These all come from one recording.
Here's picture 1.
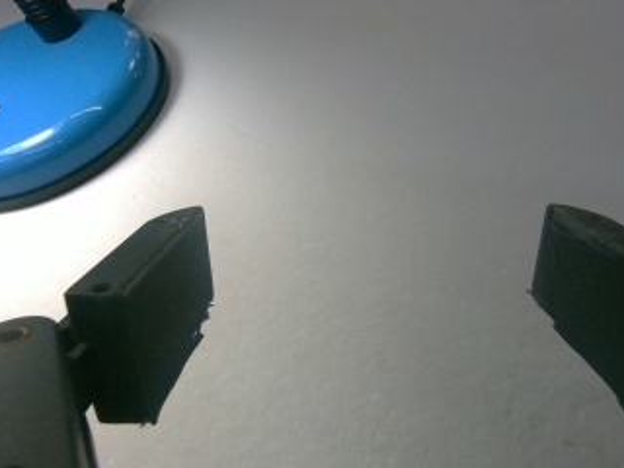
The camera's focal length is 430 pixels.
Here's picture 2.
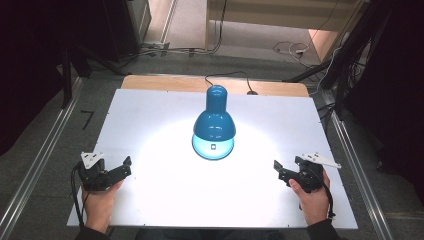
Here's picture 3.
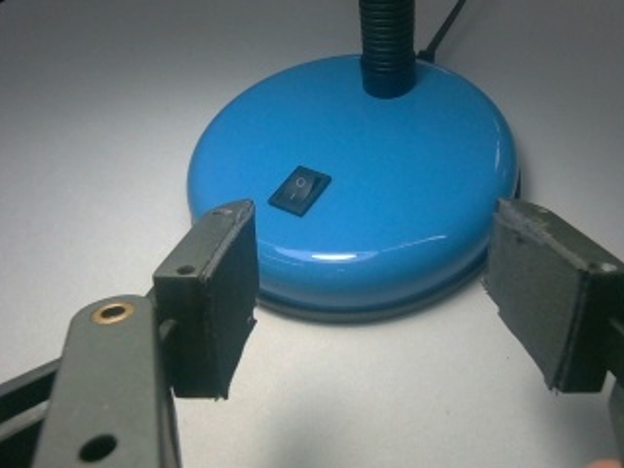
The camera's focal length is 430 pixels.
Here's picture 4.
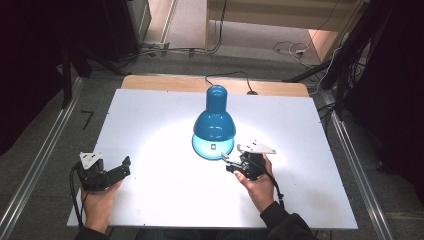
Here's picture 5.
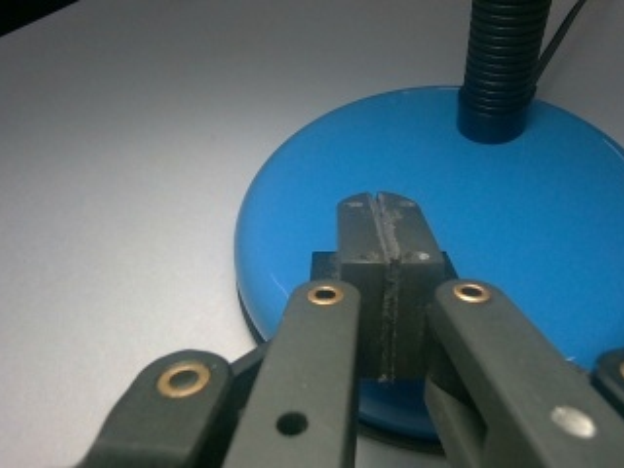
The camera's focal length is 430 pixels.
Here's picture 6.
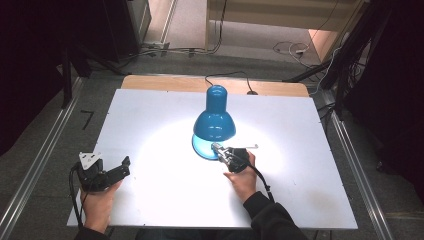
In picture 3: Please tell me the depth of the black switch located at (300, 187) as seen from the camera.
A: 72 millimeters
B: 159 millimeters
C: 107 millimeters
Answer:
B
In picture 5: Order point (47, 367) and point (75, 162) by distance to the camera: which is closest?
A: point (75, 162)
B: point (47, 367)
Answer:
B
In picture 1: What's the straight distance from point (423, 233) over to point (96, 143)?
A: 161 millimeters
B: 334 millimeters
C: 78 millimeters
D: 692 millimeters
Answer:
A
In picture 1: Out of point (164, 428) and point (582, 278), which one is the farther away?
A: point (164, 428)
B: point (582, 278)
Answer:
A
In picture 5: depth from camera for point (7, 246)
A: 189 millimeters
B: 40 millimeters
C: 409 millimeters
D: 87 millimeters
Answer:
A
